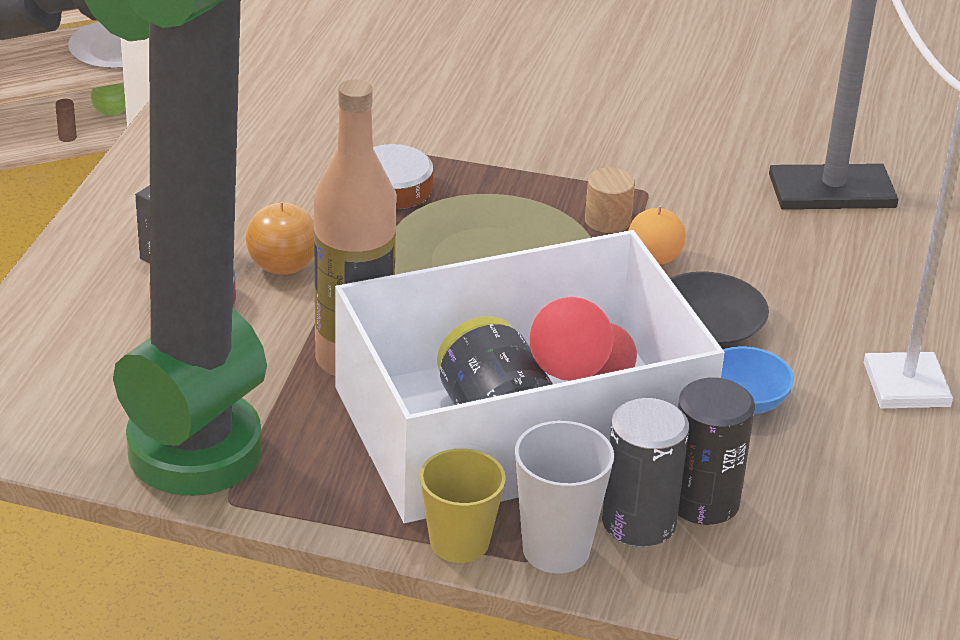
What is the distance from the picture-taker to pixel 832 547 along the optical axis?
1.855 metres

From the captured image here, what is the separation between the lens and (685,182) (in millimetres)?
2313

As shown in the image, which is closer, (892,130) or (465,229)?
(465,229)

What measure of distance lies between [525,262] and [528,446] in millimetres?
255

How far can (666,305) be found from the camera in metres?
1.967

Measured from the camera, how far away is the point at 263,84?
2.443 m

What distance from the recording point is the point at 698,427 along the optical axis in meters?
1.805

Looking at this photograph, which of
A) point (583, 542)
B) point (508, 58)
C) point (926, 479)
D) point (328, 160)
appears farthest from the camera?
point (508, 58)

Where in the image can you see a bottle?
[350,216]

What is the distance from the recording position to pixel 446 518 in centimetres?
177.9

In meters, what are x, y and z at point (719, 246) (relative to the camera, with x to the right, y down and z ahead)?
(0.253, -0.078, 2.218)

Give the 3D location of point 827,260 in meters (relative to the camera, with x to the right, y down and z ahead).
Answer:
(0.365, -0.062, 2.205)

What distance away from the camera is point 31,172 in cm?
388.2

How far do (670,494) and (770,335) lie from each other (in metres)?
0.340

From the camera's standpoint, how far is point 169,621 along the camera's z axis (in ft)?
9.789

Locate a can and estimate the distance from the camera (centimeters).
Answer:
(715,449), 181.3 centimeters

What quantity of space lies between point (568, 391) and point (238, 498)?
12.23 inches

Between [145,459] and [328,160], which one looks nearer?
[145,459]

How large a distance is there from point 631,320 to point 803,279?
22.6cm
